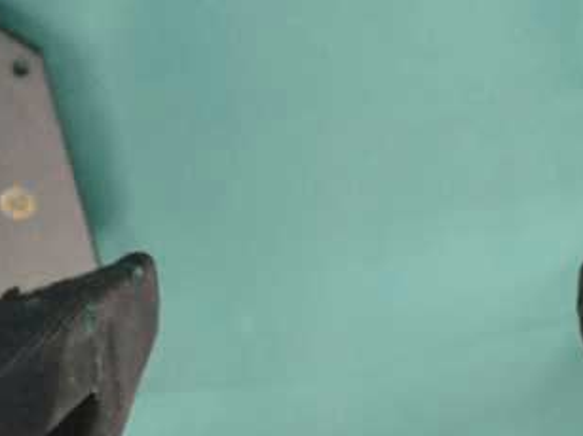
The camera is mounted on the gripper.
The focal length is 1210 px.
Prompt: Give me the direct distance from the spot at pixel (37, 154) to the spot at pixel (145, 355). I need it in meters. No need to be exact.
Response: roughly 0.25 m

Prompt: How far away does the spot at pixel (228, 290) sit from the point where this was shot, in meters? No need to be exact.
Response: I'd estimate 0.44 m.

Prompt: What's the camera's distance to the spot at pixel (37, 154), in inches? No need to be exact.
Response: The camera is 16 in from the spot at pixel (37, 154).

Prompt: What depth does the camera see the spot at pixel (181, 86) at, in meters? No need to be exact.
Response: The spot at pixel (181, 86) sits about 0.40 m away.

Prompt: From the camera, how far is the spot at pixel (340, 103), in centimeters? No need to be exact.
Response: I'd say 41 cm.

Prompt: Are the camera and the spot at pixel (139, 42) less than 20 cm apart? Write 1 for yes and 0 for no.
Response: 0

